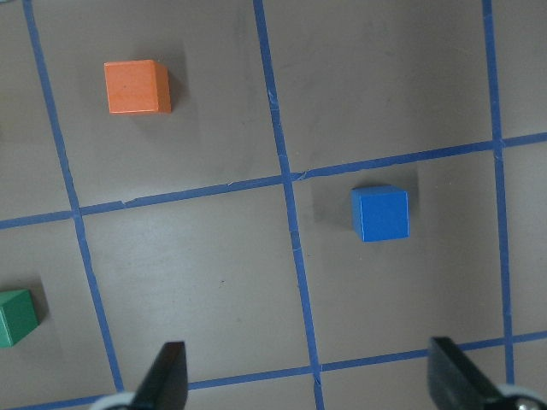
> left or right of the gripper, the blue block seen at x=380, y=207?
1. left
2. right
2
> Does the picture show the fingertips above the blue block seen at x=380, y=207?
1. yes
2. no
2
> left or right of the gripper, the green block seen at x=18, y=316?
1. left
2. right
1
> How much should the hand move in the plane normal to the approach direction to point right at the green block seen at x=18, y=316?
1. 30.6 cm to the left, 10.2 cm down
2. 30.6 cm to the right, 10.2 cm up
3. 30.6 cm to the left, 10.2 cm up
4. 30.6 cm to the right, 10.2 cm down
1
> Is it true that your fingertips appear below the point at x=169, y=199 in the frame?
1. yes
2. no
1
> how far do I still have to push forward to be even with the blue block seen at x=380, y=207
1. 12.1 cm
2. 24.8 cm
2
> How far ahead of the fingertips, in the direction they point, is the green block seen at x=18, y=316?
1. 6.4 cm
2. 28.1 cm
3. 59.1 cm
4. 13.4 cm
2
